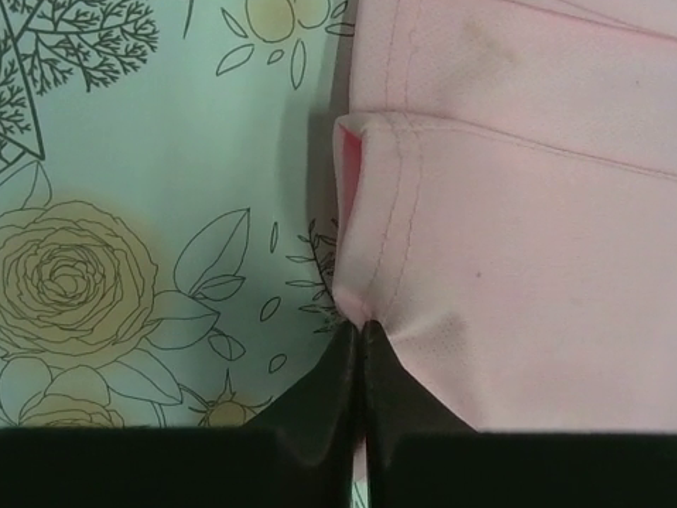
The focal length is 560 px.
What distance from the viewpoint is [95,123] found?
0.124 m

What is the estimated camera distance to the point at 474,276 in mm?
154

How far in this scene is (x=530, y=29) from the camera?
14.5cm

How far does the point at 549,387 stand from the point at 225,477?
0.160 meters

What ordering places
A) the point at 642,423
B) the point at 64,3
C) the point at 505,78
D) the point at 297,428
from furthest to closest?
1. the point at 642,423
2. the point at 505,78
3. the point at 64,3
4. the point at 297,428

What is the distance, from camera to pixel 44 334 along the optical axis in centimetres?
13.1

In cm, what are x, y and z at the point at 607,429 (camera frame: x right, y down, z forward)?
(9.1, 5.9, 18.1)

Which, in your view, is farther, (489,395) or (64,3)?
(489,395)

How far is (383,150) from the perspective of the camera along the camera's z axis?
0.446 ft

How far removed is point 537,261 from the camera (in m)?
0.160

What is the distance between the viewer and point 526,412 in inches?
6.72

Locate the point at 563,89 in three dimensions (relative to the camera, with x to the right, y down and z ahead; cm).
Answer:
(6.2, -4.5, 15.1)

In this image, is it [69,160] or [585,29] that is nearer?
[69,160]

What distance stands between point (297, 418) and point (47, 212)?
3.13 inches

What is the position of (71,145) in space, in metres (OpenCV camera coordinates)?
(-0.058, -0.024, 0.123)

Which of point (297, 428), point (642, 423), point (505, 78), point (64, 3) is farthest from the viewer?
point (642, 423)

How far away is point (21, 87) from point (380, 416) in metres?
0.100

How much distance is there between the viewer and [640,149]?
0.162 metres

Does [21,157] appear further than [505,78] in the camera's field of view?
No

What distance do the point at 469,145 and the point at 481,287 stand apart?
4.0 centimetres

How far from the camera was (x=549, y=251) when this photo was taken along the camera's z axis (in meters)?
0.160

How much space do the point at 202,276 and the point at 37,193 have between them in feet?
0.132
